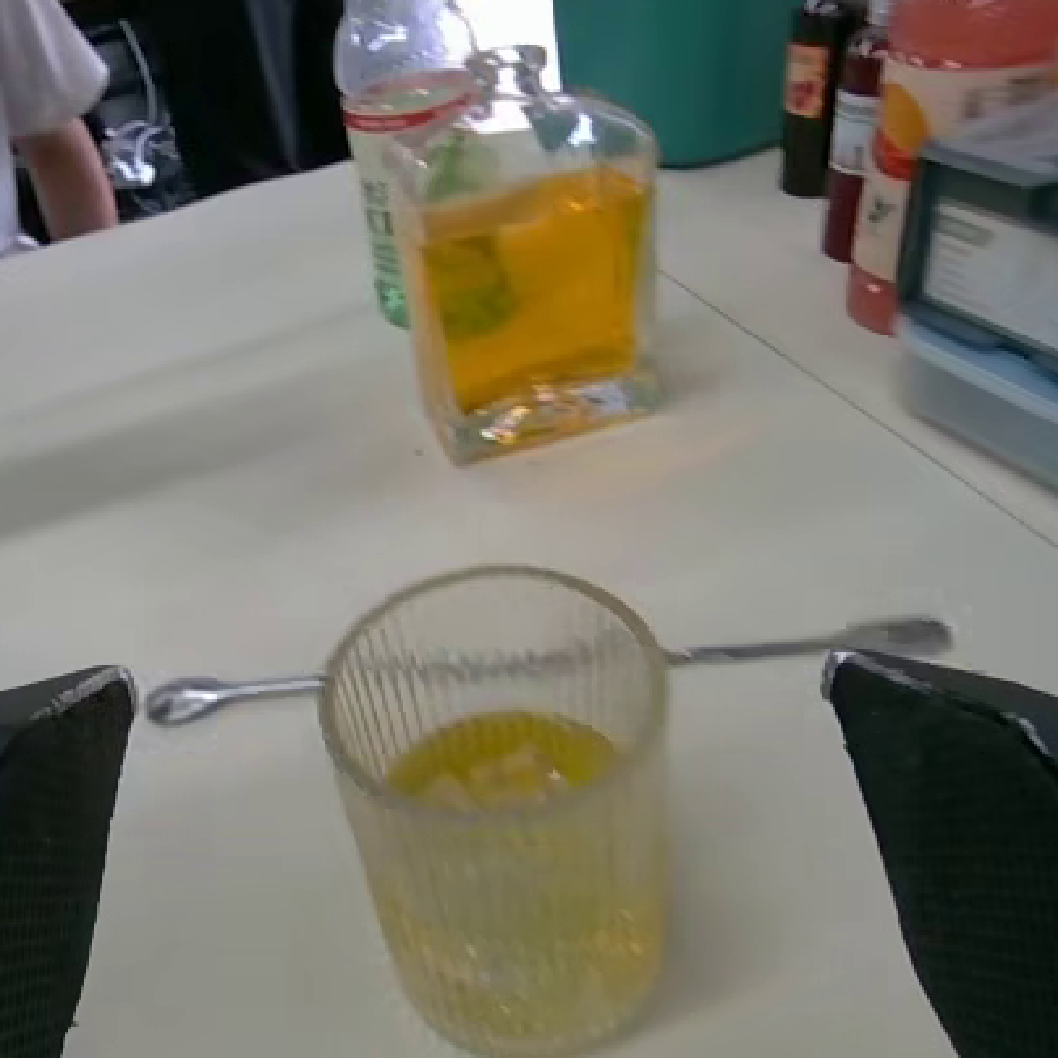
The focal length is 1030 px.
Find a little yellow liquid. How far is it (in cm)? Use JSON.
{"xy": [527, 941], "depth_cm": 20.0}
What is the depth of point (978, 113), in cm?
36.9
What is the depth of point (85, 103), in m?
1.038
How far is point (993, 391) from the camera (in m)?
0.343
